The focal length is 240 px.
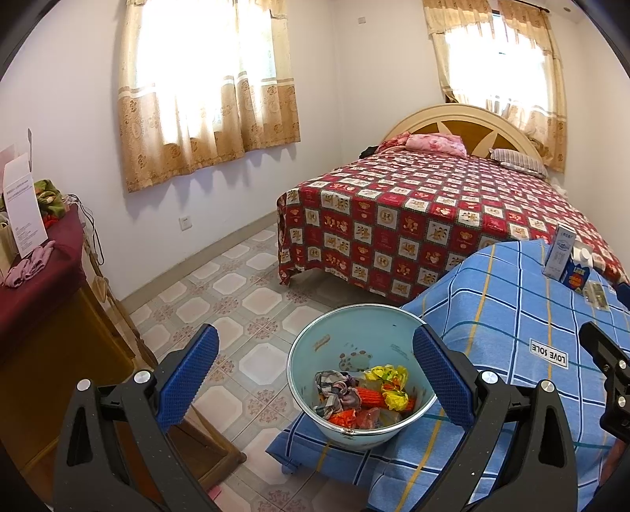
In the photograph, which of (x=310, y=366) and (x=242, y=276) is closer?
(x=310, y=366)

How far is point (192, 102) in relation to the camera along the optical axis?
1.16 meters

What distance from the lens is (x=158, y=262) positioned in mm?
1390

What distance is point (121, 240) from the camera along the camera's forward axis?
1.11 meters

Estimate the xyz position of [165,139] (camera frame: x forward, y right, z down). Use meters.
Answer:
(1.127, -0.900, -0.721)

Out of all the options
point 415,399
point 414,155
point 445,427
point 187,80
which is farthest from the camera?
point 414,155

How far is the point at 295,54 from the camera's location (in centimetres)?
173.9

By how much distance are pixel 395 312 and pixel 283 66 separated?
2.18m

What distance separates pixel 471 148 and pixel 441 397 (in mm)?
2764

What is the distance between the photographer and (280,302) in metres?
1.31

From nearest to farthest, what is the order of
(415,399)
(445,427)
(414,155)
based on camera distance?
(445,427) < (415,399) < (414,155)

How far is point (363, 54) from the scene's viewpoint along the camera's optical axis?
2098 mm

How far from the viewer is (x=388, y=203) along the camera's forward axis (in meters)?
0.84

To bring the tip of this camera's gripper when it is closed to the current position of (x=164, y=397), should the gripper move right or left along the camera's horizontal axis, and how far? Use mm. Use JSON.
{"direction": "left", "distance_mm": 50}

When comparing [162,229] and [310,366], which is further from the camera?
[162,229]

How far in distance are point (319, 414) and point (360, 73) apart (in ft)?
10.48

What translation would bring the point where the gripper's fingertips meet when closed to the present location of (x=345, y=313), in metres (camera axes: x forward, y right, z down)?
(0.266, 0.050, 0.056)

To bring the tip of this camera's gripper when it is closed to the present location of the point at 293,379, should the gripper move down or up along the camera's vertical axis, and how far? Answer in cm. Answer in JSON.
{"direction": "down", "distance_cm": 12.6}

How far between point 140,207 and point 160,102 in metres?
0.65

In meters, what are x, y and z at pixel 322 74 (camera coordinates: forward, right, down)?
(2.134, 0.077, -2.051)

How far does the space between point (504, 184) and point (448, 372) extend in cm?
154.9

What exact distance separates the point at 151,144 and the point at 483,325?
1608mm

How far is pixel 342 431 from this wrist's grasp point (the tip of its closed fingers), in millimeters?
182

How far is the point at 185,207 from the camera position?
1.46 m

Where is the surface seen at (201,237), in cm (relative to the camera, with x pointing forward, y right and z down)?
(163.9, -83.7, -16.0)

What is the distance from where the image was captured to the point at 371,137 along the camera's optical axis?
262.1 cm
